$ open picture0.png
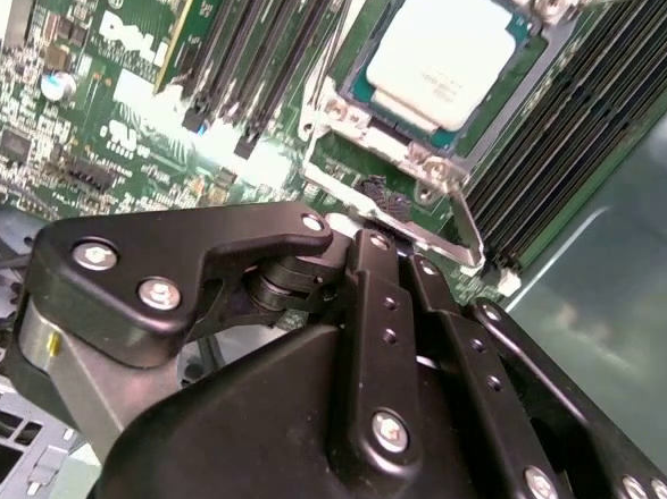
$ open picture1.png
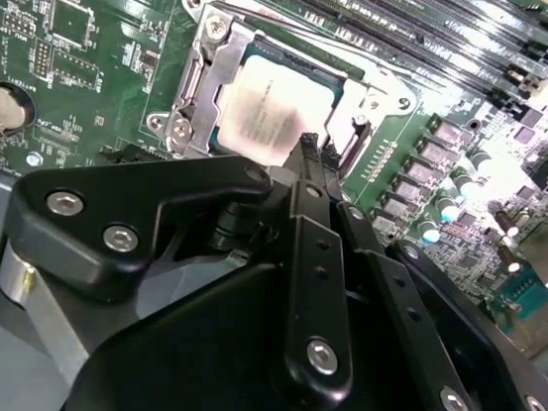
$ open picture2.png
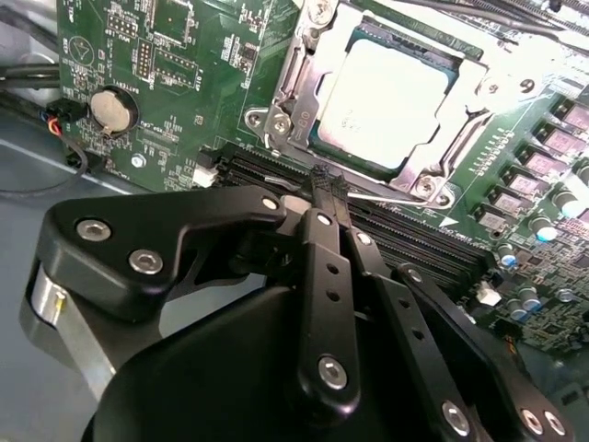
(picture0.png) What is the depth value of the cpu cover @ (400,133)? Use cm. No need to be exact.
18 cm
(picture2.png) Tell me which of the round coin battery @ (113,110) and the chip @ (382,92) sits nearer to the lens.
the chip
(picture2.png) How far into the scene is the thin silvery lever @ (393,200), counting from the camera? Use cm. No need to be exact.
17 cm
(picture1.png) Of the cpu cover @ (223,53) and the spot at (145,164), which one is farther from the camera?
the cpu cover @ (223,53)
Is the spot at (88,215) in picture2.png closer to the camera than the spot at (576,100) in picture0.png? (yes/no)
yes
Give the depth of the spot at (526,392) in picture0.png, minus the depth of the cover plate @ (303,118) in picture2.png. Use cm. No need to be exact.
-5 cm
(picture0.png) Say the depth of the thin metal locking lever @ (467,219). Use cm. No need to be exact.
19 cm
